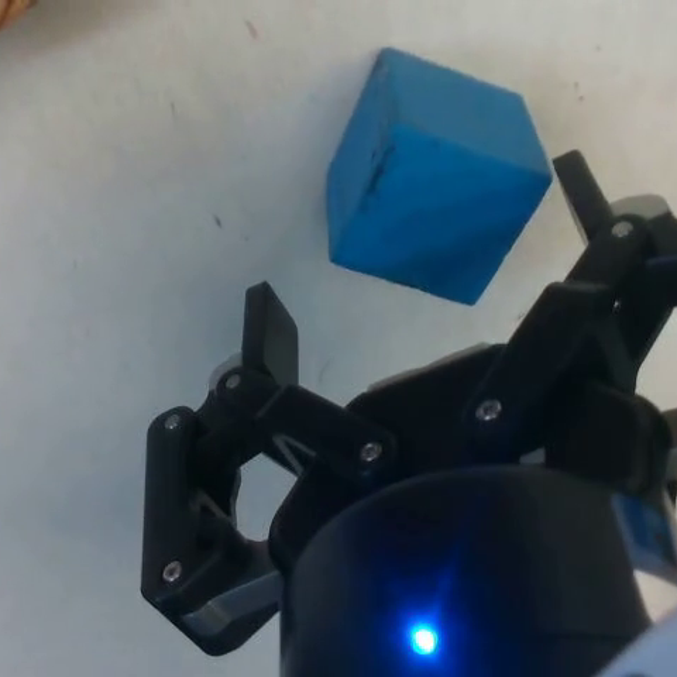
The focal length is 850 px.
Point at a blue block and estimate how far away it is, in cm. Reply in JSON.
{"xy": [440, 172], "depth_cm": 23.4}
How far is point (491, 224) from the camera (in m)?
0.245
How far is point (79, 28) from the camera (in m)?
0.260
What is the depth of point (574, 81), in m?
0.269
